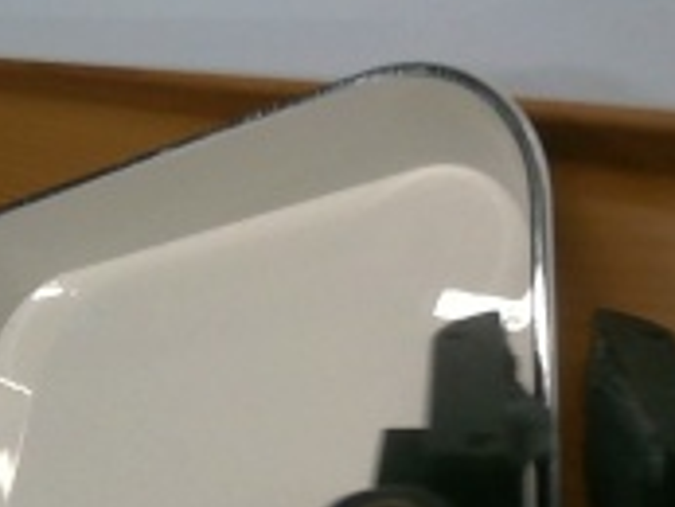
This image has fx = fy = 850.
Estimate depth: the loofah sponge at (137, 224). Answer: not in this picture
How far off is the dish at (236, 454) from the spot at (634, 44)? Answer: 9.3 cm
